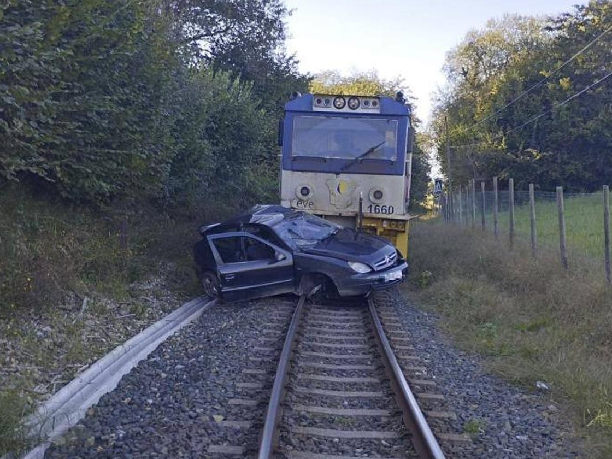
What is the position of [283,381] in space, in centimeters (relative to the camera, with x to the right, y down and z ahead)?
(-20, 141, 660)

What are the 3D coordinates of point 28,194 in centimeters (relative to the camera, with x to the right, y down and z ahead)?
(-402, -51, 1038)

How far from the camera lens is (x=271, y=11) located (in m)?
31.2

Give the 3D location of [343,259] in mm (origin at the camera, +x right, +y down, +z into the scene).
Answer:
(586, 475, 11166)

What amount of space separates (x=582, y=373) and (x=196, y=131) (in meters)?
10.1

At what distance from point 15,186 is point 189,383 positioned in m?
4.54

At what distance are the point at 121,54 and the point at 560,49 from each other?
123ft

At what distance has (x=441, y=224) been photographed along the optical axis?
27161mm

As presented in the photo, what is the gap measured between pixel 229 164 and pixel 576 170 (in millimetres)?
26892

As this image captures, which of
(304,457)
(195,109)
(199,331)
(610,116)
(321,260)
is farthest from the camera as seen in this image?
(610,116)

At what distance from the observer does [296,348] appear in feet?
26.4

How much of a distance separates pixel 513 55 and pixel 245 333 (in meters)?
48.3

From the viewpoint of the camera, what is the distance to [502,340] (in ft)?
27.7

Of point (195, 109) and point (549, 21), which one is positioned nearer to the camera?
point (195, 109)

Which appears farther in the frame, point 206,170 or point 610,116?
point 610,116

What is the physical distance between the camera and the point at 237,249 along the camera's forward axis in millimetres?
11693

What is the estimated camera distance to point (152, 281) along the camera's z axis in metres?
12.1

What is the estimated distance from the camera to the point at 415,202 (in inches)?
1907

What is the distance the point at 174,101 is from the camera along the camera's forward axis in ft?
43.9

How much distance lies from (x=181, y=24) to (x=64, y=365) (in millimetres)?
12699

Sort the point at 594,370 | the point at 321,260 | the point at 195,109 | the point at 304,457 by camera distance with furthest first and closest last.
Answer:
1. the point at 195,109
2. the point at 321,260
3. the point at 594,370
4. the point at 304,457

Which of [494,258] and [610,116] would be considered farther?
[610,116]

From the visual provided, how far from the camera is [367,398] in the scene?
21.0ft
